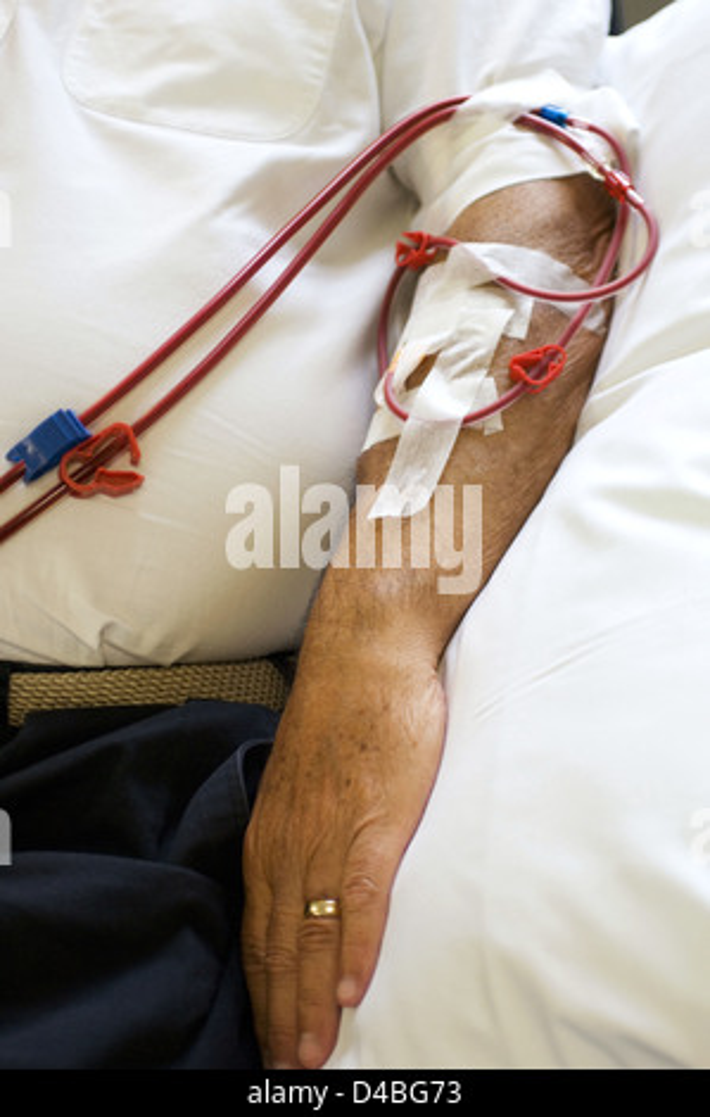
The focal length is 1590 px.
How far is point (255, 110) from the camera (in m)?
0.798
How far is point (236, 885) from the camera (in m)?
0.690
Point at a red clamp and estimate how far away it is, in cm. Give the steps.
Pixel: (96, 459)
Edges: (67, 486), (136, 443)
Size in the image = sqrt((136 - 67)^2 + (486 - 443)^2) = 81 px
Physical size ≈ 3.7 cm
Depth = focal length * physical size / size in the image = 1590 * 3.7 / 81 = 72.6 cm
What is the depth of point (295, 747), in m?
0.699
